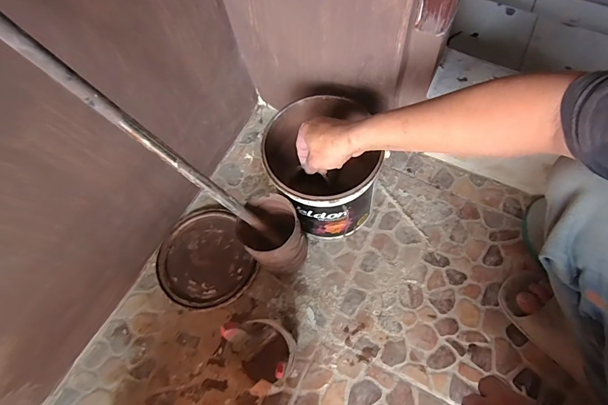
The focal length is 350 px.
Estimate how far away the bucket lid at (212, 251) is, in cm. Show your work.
Opposite edges: (206, 206), (206, 309)
Actual size: about 18.0 cm
Size in pixels = 309 - 206 = 103 px
Distance from the camera = focal length * actual size / size in pixels = 350 * 18.0 / 103 = 61.2 cm
